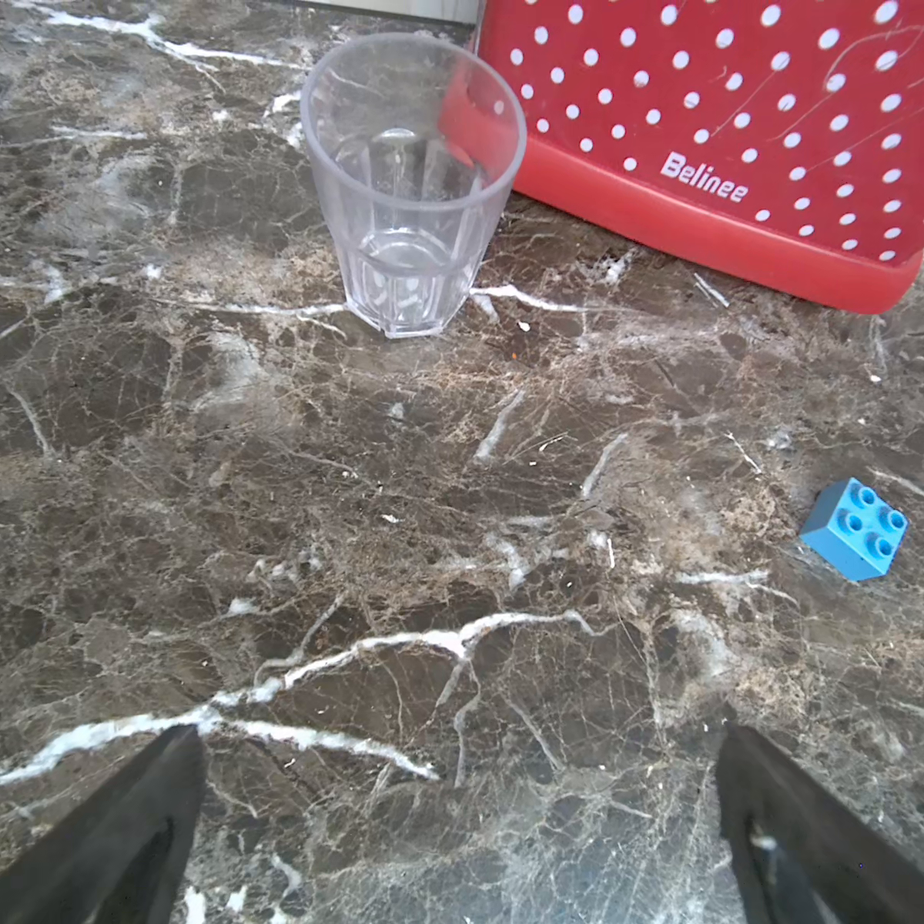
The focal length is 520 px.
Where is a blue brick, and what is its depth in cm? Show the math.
Pixel: (854, 530)
Edge pixels: (829, 562), (882, 498)
Size in pixels = sqrt((882 - 829)^2 + (562 - 498)^2) = 83 px
Actual size ≈ 3.8 cm
Depth = focal length * actual size / size in pixels = 520 * 3.8 / 83 = 23.8 cm
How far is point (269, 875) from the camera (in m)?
0.183
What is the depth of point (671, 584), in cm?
24.0
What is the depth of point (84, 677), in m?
0.195
